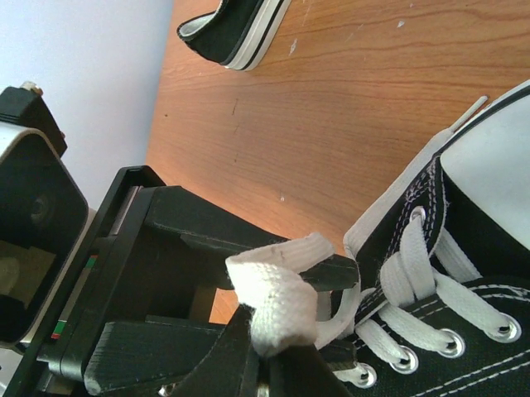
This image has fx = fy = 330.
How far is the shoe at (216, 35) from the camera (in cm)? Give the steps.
Real size ≈ 8.4 cm
Endpoints: (178, 35), (274, 35)
Size in the image = 274 − 178 = 96 px
Depth = focal length × real size ÷ size in the image = 330 × 8.4 ÷ 96 = 28.9 cm
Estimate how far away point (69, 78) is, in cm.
58.1
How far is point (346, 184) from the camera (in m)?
0.201
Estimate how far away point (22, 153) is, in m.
0.076
